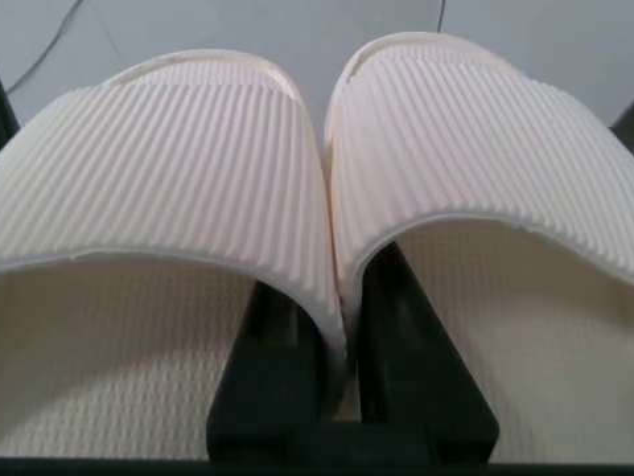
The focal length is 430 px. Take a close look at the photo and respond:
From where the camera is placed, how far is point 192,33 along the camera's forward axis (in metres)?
0.910

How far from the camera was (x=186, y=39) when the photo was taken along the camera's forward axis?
2.981 ft

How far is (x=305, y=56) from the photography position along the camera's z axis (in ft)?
2.806

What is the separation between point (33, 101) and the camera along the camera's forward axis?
91.9cm
